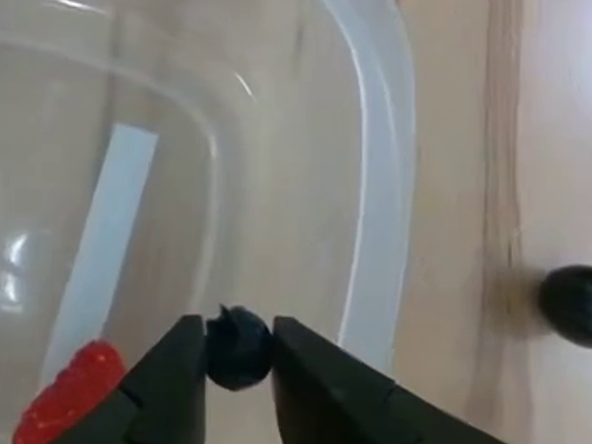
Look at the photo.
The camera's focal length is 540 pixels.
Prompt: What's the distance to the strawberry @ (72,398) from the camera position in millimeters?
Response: 114 millimeters

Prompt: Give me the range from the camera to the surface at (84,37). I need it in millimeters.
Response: 148 millimeters

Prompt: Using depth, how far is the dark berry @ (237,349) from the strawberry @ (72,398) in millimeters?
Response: 44 millimeters

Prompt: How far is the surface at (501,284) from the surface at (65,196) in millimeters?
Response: 136 millimeters

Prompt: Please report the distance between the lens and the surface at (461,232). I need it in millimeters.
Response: 182 millimeters

